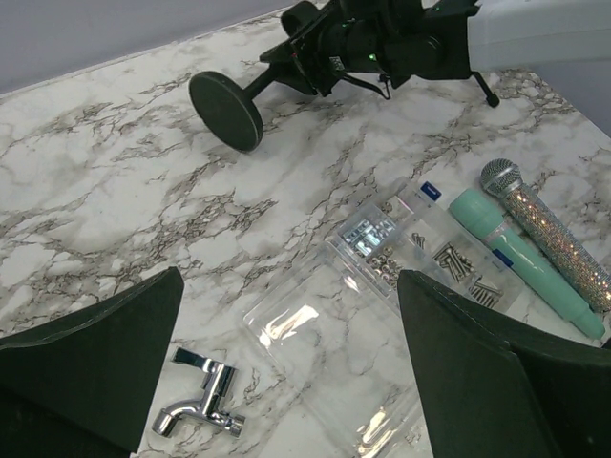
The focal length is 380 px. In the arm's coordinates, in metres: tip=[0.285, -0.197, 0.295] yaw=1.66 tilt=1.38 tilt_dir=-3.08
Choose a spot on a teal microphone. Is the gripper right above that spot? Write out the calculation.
Teal microphone: pixel (472, 209)
Where the gripper would land: (266, 378)
Gap right in the picture ≈ 0.249 m
Gap up in the picture ≈ 0.200 m
Picture right, in the arm's axes = (cos(yaw), sin(yaw)) = (cos(1.66), sin(1.66)) = (-0.089, 0.996)
Picture up, in the arm's axes = (-sin(yaw), cos(yaw)) = (-0.996, -0.089)
Move = gap right · picture right + gap up · picture up = 0.249 · (-0.089, 0.996) + 0.200 · (-0.996, -0.089) = (-0.221, 0.230) m
Goal = tip + move = (0.285, -0.197) + (-0.221, 0.230) = (0.064, 0.033) m
Distance to move = √((-0.221)² + 0.230²) = 0.319 m
Lined up (within 0.02 m)? 0.319 ≥ 0.02, so no
